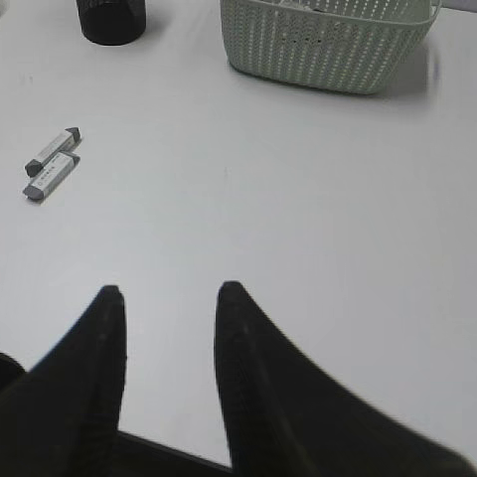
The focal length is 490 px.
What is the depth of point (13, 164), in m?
0.422
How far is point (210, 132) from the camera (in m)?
0.450
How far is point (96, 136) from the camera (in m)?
0.446
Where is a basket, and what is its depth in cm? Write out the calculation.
Position in the image: (338, 45)
Edges: (225, 47), (414, 47)
Apparent size = 414 - 225 = 189 px
Actual size: about 17.1 cm
Distance from the camera = focal length * actual size / apparent size = 490 * 17.1 / 189 = 44.3 cm
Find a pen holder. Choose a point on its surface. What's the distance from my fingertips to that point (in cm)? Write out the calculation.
Where the fingertips would meet: at (172, 322), depth: about 12.1 cm
Pen holder: at (110, 22), depth: about 51.7 cm
Forward = object depth - fingertip depth = 51.7 - 12.1 = 39.6 cm
Right of the fingertips: about -6.9 cm
Down from the fingertips: about -23.4 cm
Straight-line distance = sqrt(forward^2 + right^2 + down^2) = sqrt(39.6^2 + (-6.9)^2 + (-23.4)^2) = 46.5 cm
